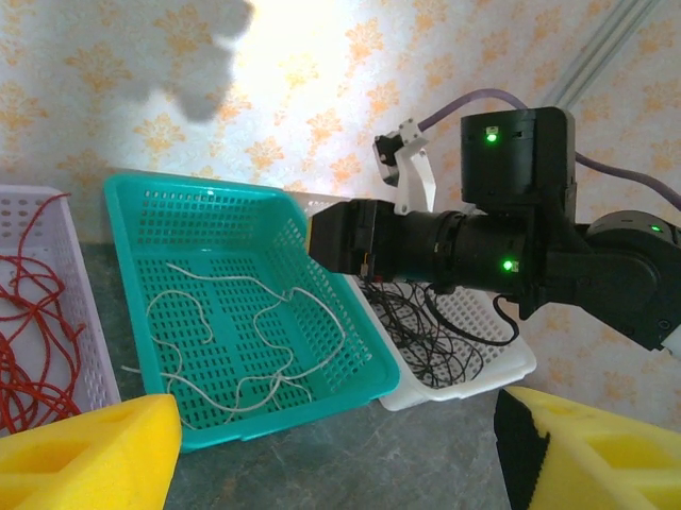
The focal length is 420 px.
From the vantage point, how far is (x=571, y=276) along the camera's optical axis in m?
0.243

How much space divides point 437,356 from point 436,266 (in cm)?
40.0

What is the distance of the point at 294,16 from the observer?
47.4 cm

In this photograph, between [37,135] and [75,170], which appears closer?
[37,135]

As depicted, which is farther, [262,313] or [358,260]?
[262,313]

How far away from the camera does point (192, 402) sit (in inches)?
17.53

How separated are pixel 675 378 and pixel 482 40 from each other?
22.66 inches

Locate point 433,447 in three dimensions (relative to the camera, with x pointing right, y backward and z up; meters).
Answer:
(0.128, -0.542, -0.250)

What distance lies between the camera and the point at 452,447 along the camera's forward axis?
21.86 inches

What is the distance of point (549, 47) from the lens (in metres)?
0.665

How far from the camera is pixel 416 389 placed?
0.460m

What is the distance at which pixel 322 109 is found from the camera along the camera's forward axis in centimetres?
58.0

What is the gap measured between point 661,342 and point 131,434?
26.9 cm

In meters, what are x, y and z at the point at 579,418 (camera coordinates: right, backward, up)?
(0.043, -0.073, -0.029)

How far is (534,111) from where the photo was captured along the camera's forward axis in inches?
9.86

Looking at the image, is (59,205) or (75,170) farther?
(75,170)

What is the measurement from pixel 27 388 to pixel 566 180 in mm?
459
